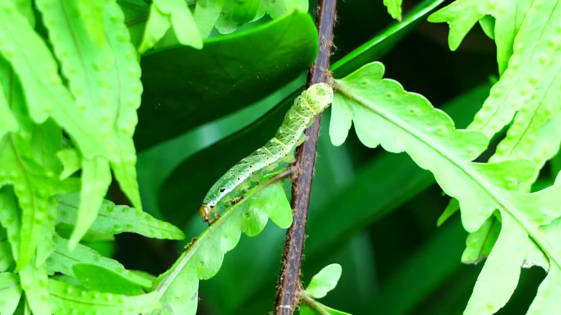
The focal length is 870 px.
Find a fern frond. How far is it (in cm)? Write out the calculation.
Location: (118, 220)
Endpoints: (59, 207), (184, 236)
Span in pixels = √((184 - 59)² + (236 - 207)²) = 128 px
Actual span ≈ 2.5 cm
Distance from the camera = focal length · actual span / span in pixels = 870 · 2.5 / 128 = 17.0 cm
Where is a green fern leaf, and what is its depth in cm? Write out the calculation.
Location: (218, 245)
Endpoints: (150, 313), (282, 186)
Span in pixels = √((282 - 150)² + (313 - 186)²) = 183 px
Actual span ≈ 3.5 cm
Distance from the camera = focal length · actual span / span in pixels = 870 · 3.5 / 183 = 16.6 cm
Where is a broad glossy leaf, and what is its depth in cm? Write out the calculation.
Location: (225, 78)
Endpoints: (140, 113), (316, 31)
Span in pixels = √((316 - 140)² + (113 - 31)²) = 194 px
Actual span ≈ 3.8 cm
Distance from the camera = focal length · actual span / span in pixels = 870 · 3.8 / 194 = 17.0 cm
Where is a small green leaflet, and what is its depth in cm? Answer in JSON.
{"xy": [324, 281], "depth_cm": 17.5}
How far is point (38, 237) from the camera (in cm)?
15.1
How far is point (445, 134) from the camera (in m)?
0.171
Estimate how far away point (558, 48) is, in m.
0.174
